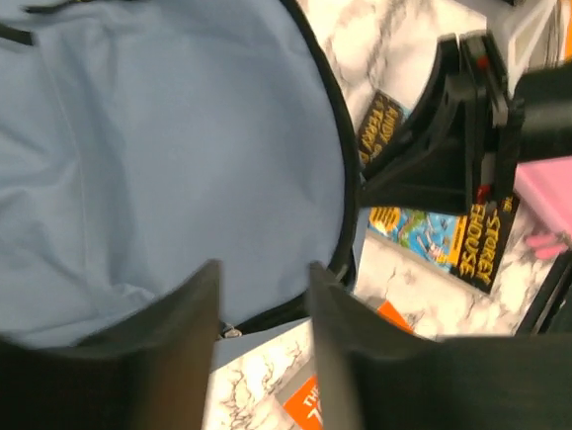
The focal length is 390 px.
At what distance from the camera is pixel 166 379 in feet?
0.245

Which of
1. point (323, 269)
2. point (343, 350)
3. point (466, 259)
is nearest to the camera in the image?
point (343, 350)

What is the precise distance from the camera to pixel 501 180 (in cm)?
23.5

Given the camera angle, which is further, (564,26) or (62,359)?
(564,26)

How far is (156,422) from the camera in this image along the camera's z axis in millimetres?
69

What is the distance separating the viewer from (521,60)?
0.651 feet

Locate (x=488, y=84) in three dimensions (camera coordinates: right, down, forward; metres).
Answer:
(0.106, -0.068, 0.202)

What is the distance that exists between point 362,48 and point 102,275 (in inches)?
12.76

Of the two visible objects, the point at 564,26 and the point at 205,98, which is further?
the point at 564,26

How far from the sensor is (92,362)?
4.6cm

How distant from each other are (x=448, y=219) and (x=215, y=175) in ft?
0.755

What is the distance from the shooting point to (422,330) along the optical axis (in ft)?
1.272

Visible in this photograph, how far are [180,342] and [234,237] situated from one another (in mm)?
228

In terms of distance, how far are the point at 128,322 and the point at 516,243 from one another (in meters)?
0.449

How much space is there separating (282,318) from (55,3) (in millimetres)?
296

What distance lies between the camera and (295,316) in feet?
0.966

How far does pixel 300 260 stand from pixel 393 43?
26.1cm

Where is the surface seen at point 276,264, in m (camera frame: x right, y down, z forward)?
(-0.008, 0.039, 0.308)

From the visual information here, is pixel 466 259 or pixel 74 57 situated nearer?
pixel 74 57

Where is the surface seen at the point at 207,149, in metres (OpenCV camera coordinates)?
(-0.063, -0.053, 0.314)

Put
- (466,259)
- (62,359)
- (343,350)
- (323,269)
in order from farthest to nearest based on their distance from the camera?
(466,259) > (323,269) > (343,350) > (62,359)

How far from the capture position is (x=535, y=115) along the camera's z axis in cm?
21.4

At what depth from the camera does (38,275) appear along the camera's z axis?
0.863ft
